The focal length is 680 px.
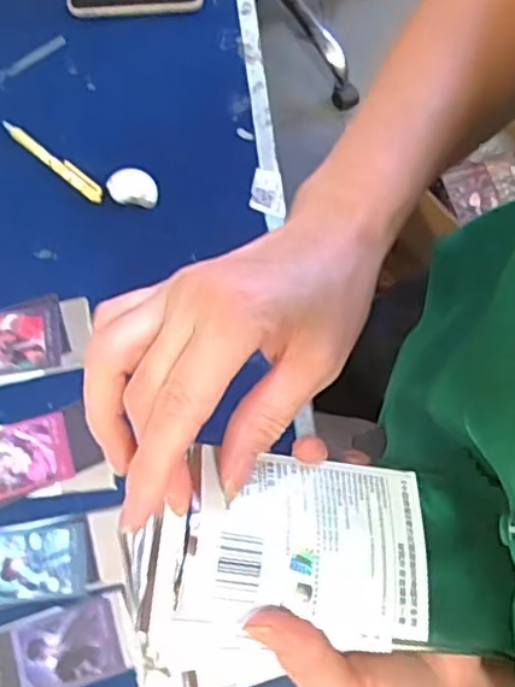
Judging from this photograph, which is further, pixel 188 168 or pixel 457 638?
pixel 188 168

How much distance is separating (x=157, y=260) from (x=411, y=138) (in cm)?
45.5

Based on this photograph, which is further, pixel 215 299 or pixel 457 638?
pixel 457 638

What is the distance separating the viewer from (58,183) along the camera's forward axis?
729 mm

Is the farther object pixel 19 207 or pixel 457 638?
pixel 19 207

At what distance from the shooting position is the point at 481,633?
29.7 centimetres

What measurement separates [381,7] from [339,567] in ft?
5.847

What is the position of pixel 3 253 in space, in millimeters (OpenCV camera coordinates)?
(-270, -98, 727)

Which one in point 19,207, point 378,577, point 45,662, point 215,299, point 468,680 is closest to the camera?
point 215,299

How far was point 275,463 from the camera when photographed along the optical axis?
0.298 metres

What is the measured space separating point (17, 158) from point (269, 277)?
572 millimetres

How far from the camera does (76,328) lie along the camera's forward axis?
2.342ft

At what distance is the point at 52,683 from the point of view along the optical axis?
659mm

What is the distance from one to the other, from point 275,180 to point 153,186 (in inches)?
5.19

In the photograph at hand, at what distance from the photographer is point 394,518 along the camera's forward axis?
0.982 feet

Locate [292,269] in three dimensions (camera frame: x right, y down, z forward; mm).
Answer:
(14, -30, 264)

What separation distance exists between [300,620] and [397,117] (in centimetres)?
22.1

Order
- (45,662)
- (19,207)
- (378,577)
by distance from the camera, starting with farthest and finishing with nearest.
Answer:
1. (19,207)
2. (45,662)
3. (378,577)

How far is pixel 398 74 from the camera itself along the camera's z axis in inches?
12.83

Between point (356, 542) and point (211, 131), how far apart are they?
0.562m

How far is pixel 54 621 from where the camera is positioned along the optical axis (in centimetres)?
67.1

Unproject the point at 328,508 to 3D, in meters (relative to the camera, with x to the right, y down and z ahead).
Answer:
(0.030, 0.068, 0.291)

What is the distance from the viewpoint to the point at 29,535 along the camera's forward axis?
68.1 cm
